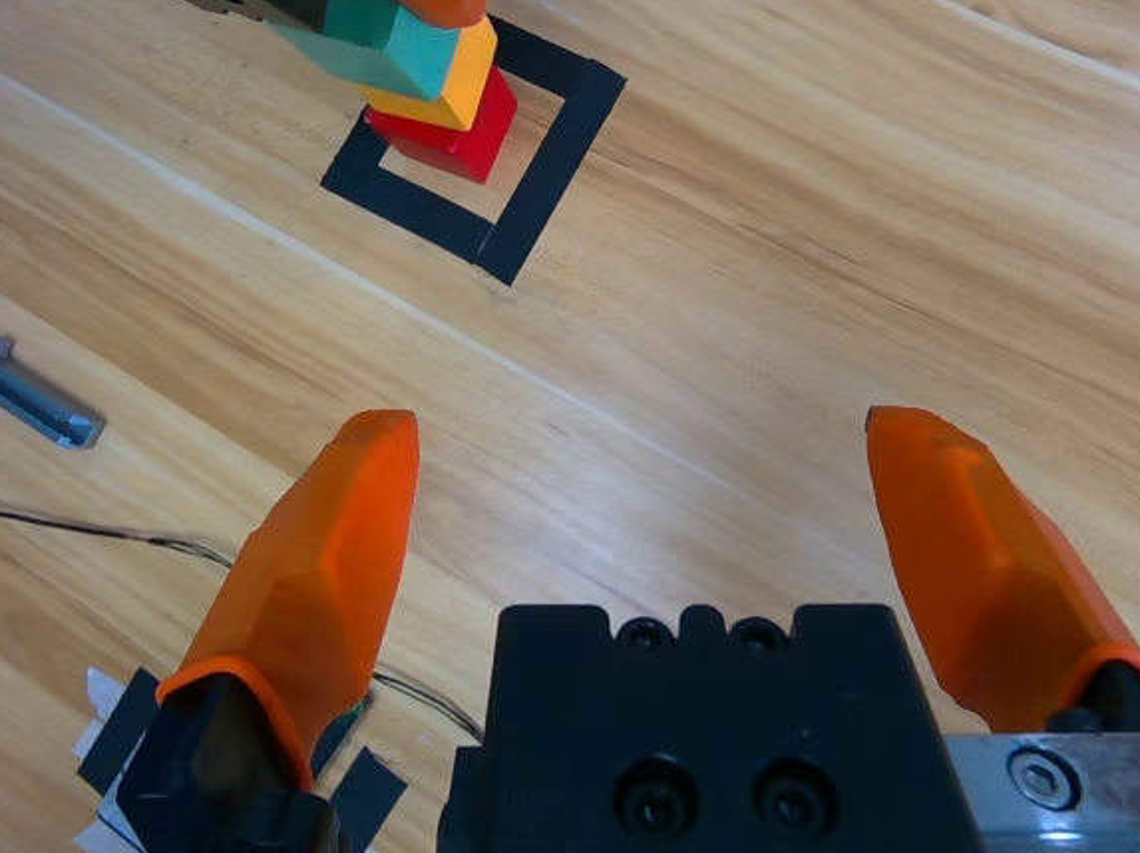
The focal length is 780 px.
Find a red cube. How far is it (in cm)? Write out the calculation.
Location: (460, 152)
Opposite edges: (403, 153), (514, 116)
Apparent span = sqrt((514 - 403)**2 + (153 - 116)**2) = 117 px
Physical span ~ 4.9 cm
Distance from the camera = focal length * physical span / apparent span = 780 * 4.9 / 117 = 32.7 cm
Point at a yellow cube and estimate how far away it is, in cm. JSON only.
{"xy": [456, 108], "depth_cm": 27.3}
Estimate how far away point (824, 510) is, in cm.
31.0
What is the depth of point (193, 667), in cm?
8.5
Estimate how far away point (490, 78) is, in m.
0.30
